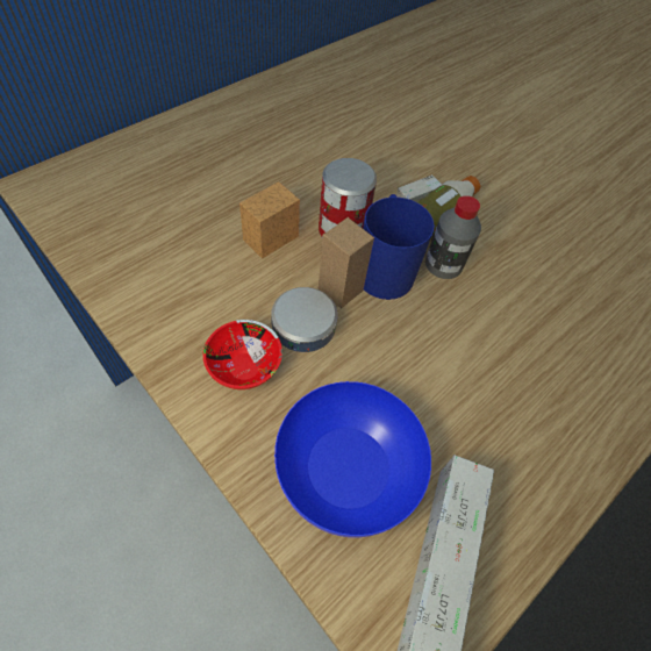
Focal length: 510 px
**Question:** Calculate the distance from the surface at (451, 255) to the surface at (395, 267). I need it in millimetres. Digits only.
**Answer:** 96

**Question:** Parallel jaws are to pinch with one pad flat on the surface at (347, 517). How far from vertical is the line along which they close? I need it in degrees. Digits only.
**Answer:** 31

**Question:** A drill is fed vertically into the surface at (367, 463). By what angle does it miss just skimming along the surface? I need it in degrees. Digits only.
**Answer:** 90

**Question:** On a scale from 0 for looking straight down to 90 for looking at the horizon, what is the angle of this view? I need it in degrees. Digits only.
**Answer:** 33

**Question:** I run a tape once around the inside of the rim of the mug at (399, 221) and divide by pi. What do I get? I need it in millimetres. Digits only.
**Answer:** 85

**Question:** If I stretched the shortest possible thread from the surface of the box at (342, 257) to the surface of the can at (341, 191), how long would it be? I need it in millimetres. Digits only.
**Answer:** 45

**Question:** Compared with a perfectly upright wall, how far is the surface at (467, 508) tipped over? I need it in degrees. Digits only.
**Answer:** 90

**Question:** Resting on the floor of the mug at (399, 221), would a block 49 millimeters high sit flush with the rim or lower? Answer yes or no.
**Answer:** Yes

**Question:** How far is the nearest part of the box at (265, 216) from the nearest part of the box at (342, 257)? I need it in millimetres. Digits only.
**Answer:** 89

